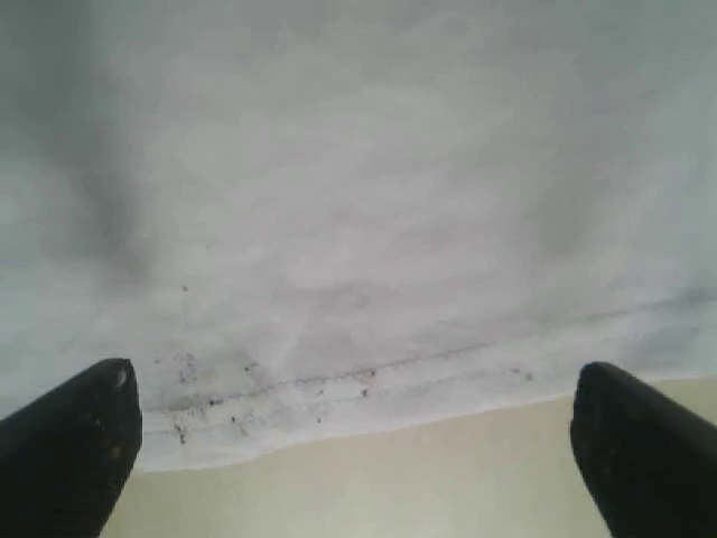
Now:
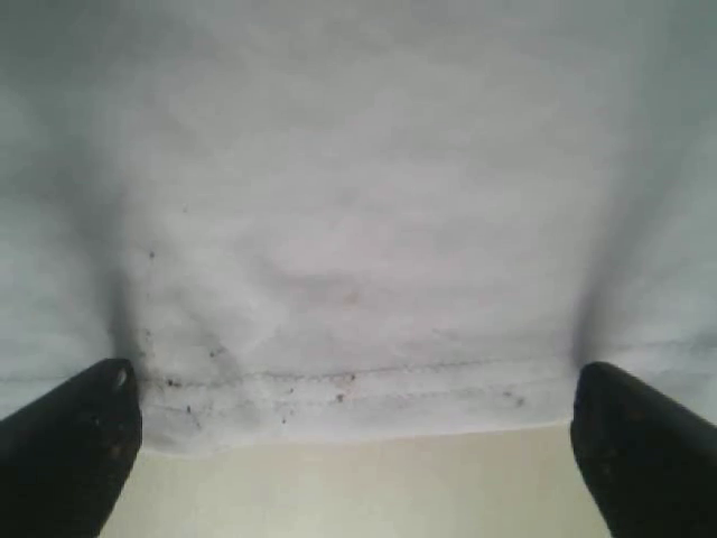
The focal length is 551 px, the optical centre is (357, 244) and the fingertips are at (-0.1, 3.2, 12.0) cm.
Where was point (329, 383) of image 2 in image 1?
[353, 381]
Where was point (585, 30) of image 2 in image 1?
[541, 35]
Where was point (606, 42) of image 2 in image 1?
[562, 41]
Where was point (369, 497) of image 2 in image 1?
[409, 479]
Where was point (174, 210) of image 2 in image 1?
[197, 247]
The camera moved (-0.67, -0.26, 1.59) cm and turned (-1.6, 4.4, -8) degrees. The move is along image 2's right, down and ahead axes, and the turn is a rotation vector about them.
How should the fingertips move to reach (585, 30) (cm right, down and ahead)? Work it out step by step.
Same point in image 1: (541, 35)
Lens distortion: small
Corrected for the turn = (541, 35) rotated by (1.6, -4.4, 8) degrees = (524, 47)
Parallax in x = 524 - 585 = -61 px
Pixels from centre = 524 - 357 = 167 px
Depth = (focal length * move right - pixels from centre * move ahead) / parallax = (551 * (-0.67) - 167 * 1.59) / (-61) = (-369.17 - 265.53) / (-61) = -634.7 / (-61) = 10.4 cm
Right of the camera = (x - centre x) * depth / focal length = (585 - 357) * 10.4 / 551 = 4.3 cm
Down from the camera = (y - centre y) * depth / focal length = (30 - 244) * 10.4 / 551 = -4.0 cm
Offset = (right, down, depth) - fingertips = (4.3, -4.0, 10.4) - (-0.1, 3.2, 12.0) = (4.4, -7.2, -1.6) cm
Between the fingers? no
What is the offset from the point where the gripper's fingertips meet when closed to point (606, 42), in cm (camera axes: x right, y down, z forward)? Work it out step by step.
Same point in image 1: (562, 41)
Lens distortion: small
Corrected for the turn = (562, 41) rotated by (1.6, -4.4, 8) degrees = (544, 56)
Parallax in x = 544 - 606 = -62 px
Pixels from centre = 544 - 357 = 187 px
Depth = (focal length * move right - pixels from centre * move ahead) / parallax = (551 * (-0.67) - 187 * 1.59) / (-62) = (-369.17 - 297.33) / (-62) = -666.5 / (-62) = 10.8 cm
Right of the camera = (x - centre x) * depth / focal length = (606 - 357) * 10.8 / 551 = 4.9 cm
Down from the camera = (y - centre y) * depth / focal length = (42 - 244) * 10.8 / 551 = -4.0 cm
Offset = (right, down, depth) - fingertips = (4.9, -4.0, 10.8) - (-0.1, 3.2, 12.0) = (5.0, -7.2, -1.2) cm
Between the fingers? no
